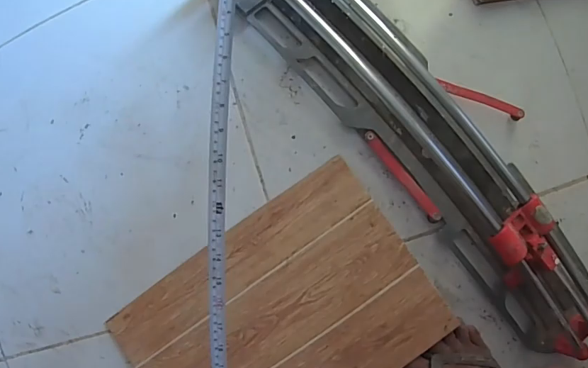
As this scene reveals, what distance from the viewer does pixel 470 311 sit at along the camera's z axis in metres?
0.57

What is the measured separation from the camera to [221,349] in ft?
1.49

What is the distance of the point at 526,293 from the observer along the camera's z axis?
1.754ft

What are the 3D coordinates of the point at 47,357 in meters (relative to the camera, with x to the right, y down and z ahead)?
(-0.399, 0.264, 0.575)

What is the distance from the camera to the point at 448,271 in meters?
0.57

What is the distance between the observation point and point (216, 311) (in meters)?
0.45

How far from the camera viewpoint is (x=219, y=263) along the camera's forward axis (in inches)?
17.74

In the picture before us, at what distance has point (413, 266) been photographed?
540 millimetres

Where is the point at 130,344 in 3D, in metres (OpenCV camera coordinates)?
(-0.235, 0.221, 0.558)

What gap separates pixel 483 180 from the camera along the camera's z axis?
0.56m

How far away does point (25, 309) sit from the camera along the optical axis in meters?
0.58

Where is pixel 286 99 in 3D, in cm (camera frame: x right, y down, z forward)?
(-1.1, -11.7, 59.4)
